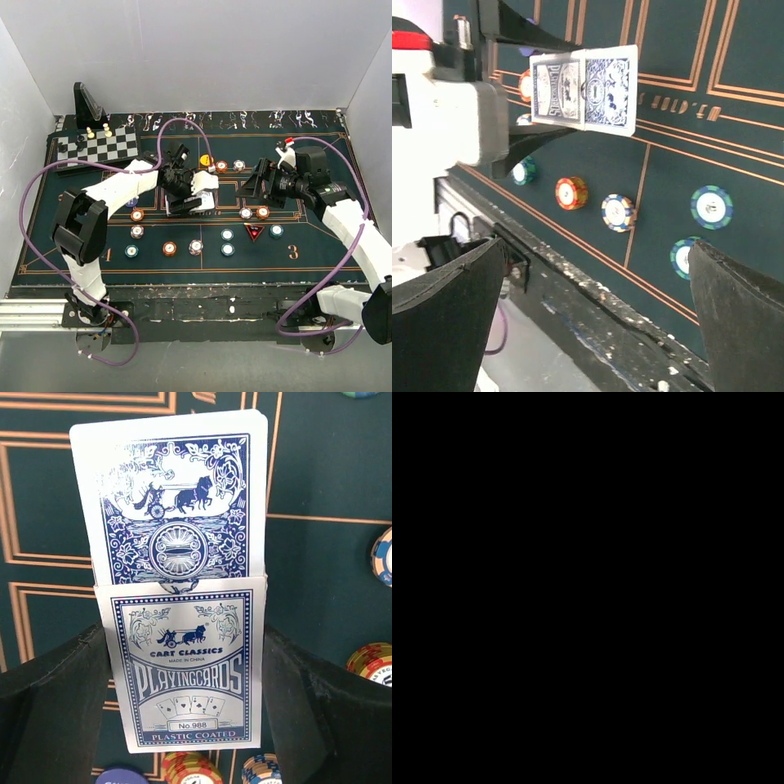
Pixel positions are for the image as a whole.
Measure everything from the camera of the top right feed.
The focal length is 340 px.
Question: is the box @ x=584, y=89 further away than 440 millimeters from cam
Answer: nope

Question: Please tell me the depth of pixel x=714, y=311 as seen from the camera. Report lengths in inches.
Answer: 4.4 inches

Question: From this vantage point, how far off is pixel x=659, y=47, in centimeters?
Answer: 32.0 centimeters

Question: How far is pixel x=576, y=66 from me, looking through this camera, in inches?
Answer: 11.4 inches

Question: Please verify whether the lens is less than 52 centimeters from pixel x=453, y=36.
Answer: yep

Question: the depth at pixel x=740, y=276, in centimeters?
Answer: 9.7 centimeters

